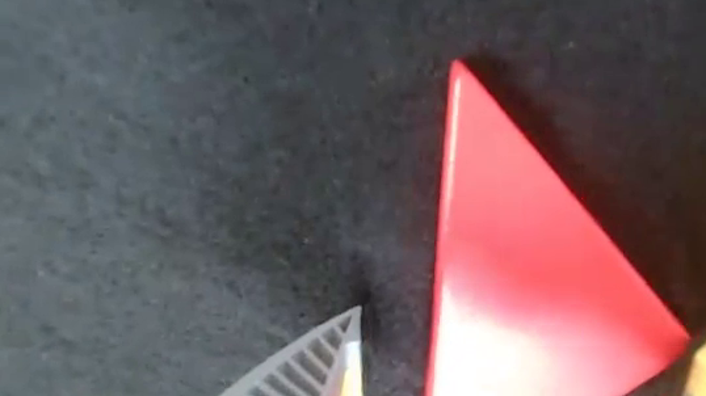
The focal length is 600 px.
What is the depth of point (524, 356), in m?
0.113
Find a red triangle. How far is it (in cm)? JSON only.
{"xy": [519, 241], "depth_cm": 10.5}
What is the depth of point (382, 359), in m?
0.115
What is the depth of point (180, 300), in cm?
10.9
